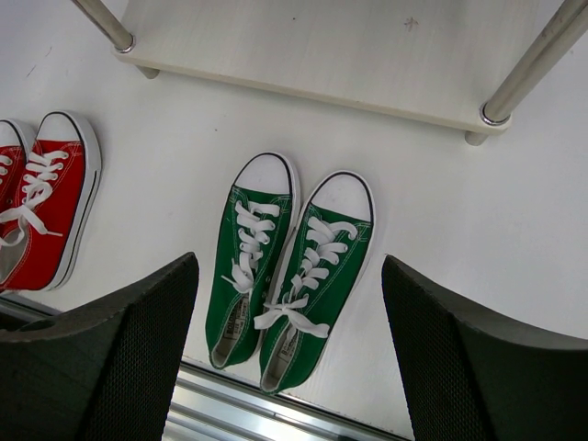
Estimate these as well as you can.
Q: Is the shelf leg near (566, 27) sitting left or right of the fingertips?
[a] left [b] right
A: [b]
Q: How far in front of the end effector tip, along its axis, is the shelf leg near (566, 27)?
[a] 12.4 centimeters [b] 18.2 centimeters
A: [b]
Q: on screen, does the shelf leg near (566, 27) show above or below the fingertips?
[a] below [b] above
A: [b]
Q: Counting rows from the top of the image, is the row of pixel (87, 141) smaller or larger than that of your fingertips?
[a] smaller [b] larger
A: [a]
